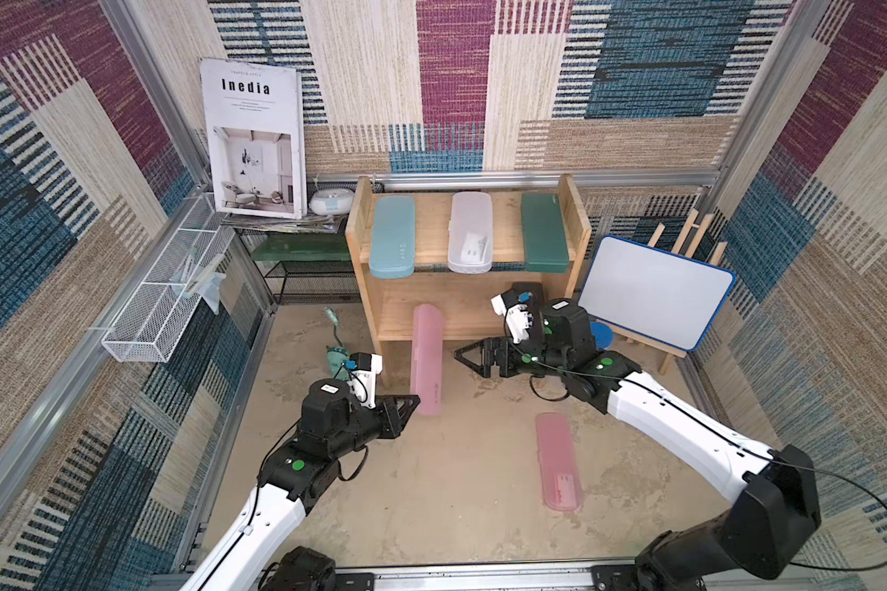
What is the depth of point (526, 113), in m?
0.864
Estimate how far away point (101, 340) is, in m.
0.634
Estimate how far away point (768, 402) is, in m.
0.860
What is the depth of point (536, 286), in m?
0.925
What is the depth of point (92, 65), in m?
0.661
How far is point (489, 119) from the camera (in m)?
0.871
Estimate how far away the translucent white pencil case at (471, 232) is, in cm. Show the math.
Endpoints: (449, 232), (493, 232)
Real span ≈ 7.6 cm
Apparent span = 493 − 449 = 44 px
Focal length ≈ 410 px
Depth = focal length × real span ÷ apparent span = 410 × 7.6 ÷ 44 = 70.8 cm
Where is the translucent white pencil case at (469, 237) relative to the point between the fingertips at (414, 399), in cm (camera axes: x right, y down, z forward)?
10.0, -28.7, -4.9
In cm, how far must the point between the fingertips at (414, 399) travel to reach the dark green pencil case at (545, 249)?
35.3
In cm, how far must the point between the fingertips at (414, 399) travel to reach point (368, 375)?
11.1
